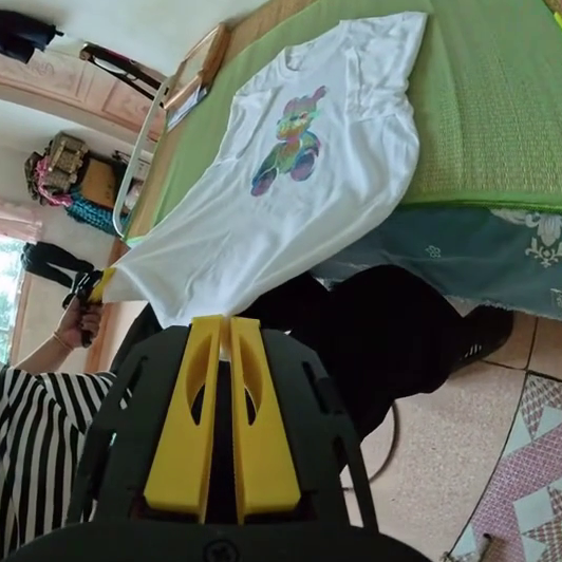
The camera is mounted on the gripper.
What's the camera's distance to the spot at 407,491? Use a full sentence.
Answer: The spot at 407,491 has a depth from the camera of 0.755 meters.
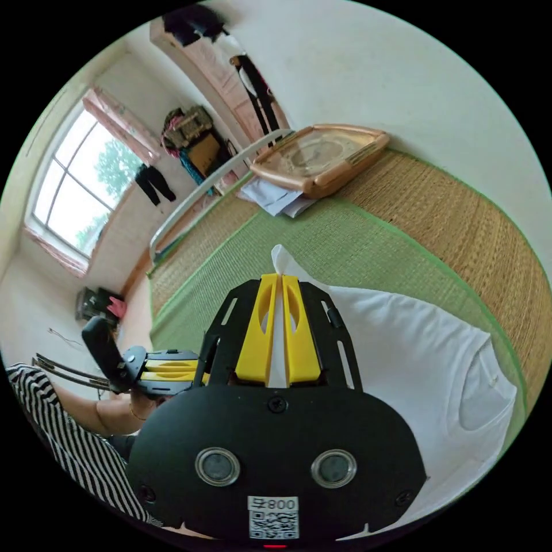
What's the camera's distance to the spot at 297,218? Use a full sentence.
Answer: The spot at 297,218 has a depth from the camera of 0.430 meters.
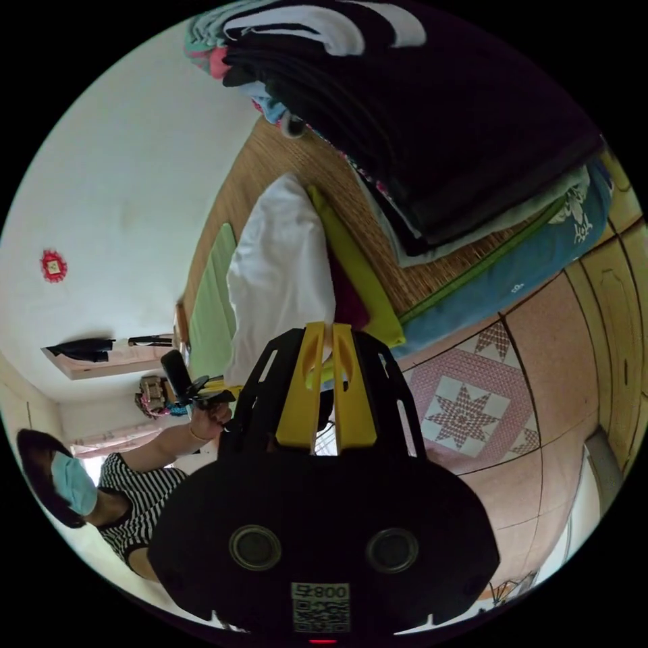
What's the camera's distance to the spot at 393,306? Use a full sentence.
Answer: The spot at 393,306 has a depth from the camera of 0.278 meters.
